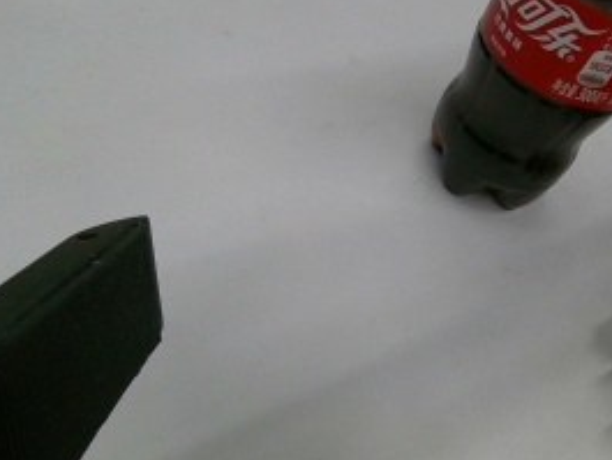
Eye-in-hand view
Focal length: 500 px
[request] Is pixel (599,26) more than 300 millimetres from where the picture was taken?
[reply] no
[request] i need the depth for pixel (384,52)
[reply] It's about 259 millimetres away.
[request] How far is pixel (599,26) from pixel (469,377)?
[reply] Close to 121 millimetres.
